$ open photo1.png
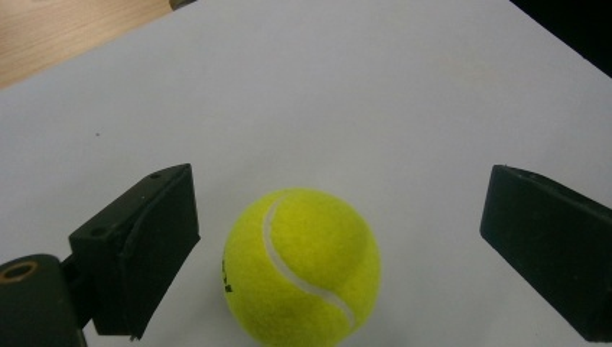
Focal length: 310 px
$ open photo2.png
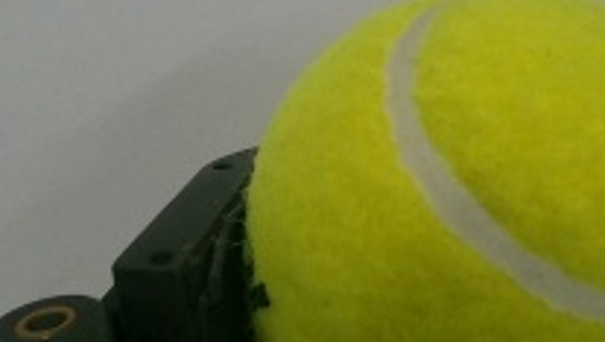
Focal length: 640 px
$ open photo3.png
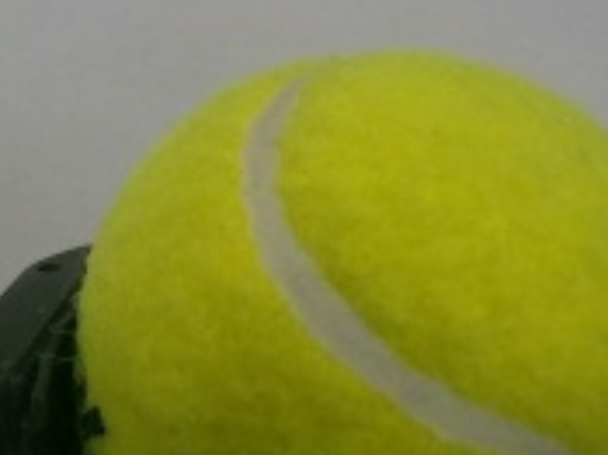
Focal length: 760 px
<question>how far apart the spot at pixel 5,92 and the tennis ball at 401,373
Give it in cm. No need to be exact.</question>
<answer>I'd say 14 centimeters.</answer>
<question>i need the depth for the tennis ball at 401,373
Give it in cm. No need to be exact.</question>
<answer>Depth: 5 centimeters.</answer>
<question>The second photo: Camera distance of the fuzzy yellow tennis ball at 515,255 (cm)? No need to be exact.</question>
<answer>Roughly 5 centimeters.</answer>
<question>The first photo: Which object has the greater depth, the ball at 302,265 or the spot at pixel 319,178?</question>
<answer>Farther: the spot at pixel 319,178</answer>
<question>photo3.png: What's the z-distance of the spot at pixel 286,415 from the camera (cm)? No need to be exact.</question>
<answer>Somewhere near 5 centimeters.</answer>
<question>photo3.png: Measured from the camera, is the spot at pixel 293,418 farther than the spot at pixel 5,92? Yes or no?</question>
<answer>no</answer>
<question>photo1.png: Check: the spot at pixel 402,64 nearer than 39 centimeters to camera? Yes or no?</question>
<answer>yes</answer>
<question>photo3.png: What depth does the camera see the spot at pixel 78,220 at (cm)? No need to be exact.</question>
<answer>Around 16 centimeters.</answer>
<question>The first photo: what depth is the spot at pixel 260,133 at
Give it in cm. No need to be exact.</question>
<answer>19 centimeters or so.</answer>
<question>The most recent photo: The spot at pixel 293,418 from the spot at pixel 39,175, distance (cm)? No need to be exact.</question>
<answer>Straight line: 12 centimeters.</answer>
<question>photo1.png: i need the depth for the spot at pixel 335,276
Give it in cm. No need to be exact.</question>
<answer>Approximately 11 centimeters.</answer>
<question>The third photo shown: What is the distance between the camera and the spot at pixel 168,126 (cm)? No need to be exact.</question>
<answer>17 centimeters, roughly.</answer>
